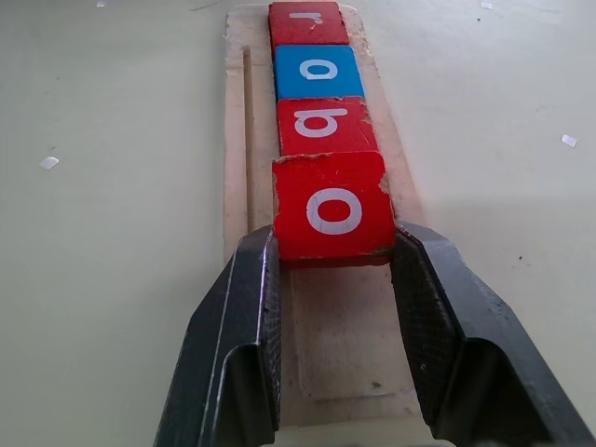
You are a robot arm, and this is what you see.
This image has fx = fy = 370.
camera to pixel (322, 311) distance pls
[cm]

~10.0 centimeters

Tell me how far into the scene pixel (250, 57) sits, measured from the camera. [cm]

~15.2 centimeters

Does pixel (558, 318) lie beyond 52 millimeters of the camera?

yes

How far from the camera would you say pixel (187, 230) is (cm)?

~11.6 centimeters

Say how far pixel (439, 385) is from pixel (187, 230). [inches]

~3.3 inches

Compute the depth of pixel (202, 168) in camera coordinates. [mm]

~129 millimeters

